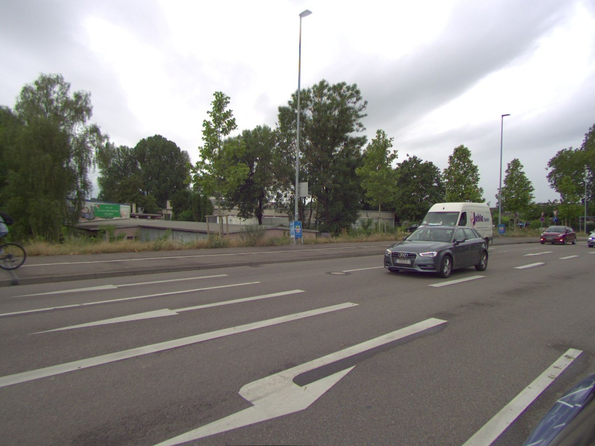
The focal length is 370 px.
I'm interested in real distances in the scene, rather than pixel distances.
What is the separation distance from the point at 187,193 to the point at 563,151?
225 feet

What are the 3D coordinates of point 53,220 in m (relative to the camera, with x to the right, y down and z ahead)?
(-22.69, -0.19, 32.84)

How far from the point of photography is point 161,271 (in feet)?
34.4

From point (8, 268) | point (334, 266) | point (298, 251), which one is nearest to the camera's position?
point (8, 268)

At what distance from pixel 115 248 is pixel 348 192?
29.2 metres

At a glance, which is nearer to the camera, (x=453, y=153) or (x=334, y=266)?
(x=334, y=266)

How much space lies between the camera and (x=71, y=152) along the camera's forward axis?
34156 millimetres

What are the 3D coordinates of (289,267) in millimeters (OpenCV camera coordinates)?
(-275, 1390, 11943)

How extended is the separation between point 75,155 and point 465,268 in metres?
34.6

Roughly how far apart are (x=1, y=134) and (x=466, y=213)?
3927 cm

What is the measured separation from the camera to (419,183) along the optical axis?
3066 inches

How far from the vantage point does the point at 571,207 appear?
55.9m

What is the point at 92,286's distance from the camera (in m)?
8.01

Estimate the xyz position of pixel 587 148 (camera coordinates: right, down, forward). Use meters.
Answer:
(47.41, -11.84, 63.85)

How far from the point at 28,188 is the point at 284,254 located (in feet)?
101

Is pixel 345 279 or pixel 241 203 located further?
pixel 241 203

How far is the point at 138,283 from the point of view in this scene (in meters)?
8.51

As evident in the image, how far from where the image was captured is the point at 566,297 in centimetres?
776

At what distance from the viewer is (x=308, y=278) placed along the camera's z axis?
9633 mm

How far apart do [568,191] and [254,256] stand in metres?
59.2

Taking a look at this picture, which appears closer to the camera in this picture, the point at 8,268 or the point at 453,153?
the point at 8,268

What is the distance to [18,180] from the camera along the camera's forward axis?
31.5 metres

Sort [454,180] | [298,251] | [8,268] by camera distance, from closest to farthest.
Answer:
[8,268]
[298,251]
[454,180]
